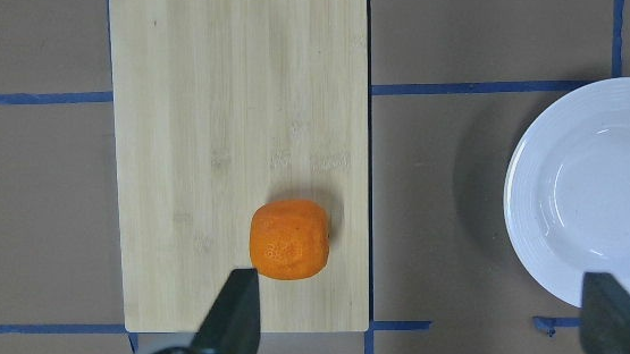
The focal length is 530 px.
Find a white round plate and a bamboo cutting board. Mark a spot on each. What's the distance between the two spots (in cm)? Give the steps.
White round plate: at (612, 180), depth ≈ 51.8 cm
Bamboo cutting board: at (241, 90), depth ≈ 51.0 cm
Offset across the image ≈ 37.5 cm
Depth offset = 51.8 - 51.0 = 0.8 cm
Distance = sqrt(offset across the image^2 + depth offset^2) = sqrt(37.5^2 + 0.8^2) = 37.5 cm
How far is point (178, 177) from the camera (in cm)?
52.0
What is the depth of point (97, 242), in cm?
53.7
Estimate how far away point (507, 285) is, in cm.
53.6
